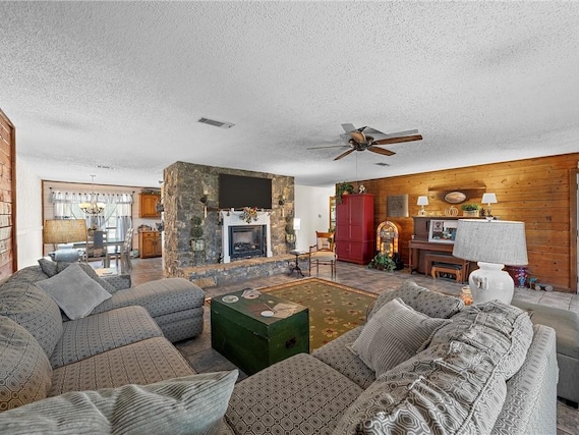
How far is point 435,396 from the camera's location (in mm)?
684

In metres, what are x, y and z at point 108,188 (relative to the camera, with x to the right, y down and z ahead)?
(-5.66, -0.89, 8.02)

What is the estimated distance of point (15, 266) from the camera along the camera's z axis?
9.33ft

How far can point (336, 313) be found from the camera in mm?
3466

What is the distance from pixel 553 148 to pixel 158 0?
5.43m

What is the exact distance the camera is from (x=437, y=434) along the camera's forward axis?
1.93 feet

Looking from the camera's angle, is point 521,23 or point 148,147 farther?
point 148,147

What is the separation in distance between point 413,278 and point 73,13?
20.0 ft

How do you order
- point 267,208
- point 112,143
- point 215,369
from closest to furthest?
point 215,369, point 112,143, point 267,208

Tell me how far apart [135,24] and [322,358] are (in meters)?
2.18

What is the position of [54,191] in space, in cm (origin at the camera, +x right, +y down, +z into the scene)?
(-668, -76, 725)

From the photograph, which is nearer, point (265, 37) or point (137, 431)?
point (137, 431)

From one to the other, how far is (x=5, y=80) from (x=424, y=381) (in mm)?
3159

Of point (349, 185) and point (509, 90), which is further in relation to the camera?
point (349, 185)

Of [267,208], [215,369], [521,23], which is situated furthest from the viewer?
[267,208]

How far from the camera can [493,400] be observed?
2.39ft

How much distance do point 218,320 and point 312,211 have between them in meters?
7.00

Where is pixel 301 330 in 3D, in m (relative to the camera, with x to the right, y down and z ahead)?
(0.10, 0.96, 2.22)

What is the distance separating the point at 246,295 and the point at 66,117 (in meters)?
2.60

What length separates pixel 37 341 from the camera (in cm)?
140

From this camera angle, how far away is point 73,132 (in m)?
3.10

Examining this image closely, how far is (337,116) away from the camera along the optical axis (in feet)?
8.87

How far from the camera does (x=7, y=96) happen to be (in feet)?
7.04
